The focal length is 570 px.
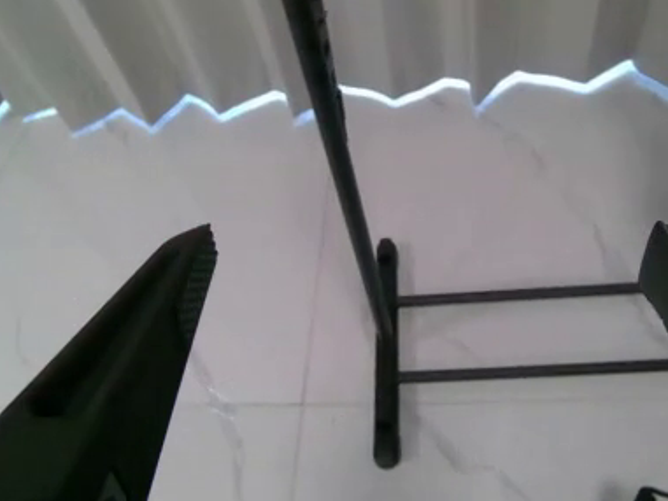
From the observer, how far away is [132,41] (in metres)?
1.216

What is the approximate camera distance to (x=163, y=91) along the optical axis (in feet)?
4.311

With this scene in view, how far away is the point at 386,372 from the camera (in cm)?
86.9

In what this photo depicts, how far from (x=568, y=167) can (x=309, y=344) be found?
0.601 m

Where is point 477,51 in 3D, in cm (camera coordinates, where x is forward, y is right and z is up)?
(113.3, 29.0, 40.1)

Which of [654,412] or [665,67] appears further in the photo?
[665,67]

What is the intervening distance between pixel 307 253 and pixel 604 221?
543mm

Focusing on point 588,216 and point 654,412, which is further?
point 588,216

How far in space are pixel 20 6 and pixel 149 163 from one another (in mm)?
375

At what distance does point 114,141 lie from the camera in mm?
1326

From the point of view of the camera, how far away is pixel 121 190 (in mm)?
1228

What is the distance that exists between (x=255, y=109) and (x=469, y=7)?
51.5 centimetres

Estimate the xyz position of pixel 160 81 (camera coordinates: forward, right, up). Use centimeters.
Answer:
(129.6, -37.9, 37.3)

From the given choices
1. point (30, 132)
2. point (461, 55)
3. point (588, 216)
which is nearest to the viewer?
point (588, 216)

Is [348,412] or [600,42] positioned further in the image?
[600,42]

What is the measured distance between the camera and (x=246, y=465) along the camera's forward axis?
0.845 metres

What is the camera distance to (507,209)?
3.441 feet

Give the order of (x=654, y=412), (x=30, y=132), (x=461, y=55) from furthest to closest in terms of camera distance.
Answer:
1. (x=30, y=132)
2. (x=461, y=55)
3. (x=654, y=412)

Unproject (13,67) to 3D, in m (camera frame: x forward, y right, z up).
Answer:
(1.300, -0.693, 0.398)

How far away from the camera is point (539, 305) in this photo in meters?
0.922

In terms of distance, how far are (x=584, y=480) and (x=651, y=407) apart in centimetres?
15.5

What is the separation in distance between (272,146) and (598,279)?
71.2cm

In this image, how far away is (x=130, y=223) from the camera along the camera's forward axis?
1169mm
